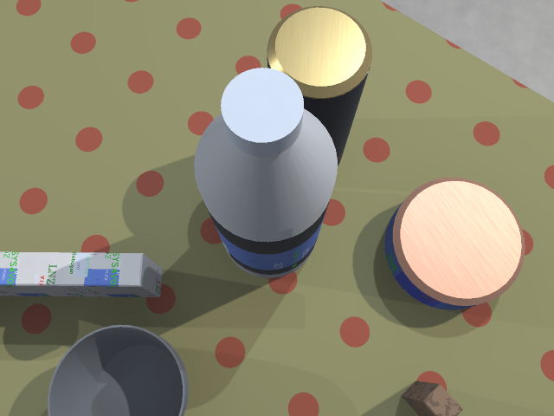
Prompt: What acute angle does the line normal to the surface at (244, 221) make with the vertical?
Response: 61 degrees.

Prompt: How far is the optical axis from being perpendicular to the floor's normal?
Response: 73 degrees.

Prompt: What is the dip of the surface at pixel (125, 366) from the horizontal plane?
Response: 0 degrees.

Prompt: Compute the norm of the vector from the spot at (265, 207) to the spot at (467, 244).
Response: 168 millimetres.

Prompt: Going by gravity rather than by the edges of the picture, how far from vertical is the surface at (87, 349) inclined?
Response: 7 degrees.

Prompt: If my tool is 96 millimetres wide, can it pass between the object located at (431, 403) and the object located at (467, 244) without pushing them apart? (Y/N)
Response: N.

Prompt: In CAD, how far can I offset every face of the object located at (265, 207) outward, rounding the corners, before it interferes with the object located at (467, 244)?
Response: 47 millimetres.

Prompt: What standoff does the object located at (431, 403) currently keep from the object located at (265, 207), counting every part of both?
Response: 105 millimetres.

